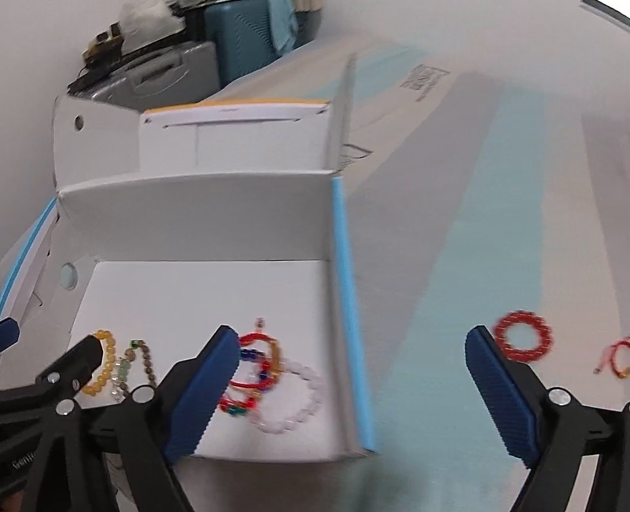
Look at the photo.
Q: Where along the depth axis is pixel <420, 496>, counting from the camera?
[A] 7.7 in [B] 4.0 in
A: A
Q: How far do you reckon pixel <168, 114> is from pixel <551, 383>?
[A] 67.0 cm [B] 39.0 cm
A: A
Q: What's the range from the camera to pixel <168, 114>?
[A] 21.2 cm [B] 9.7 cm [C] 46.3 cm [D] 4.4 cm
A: C
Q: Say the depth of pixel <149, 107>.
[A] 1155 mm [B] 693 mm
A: B
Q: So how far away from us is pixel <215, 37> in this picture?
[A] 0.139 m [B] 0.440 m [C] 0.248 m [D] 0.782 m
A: D
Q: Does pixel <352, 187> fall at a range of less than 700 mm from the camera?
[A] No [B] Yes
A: B
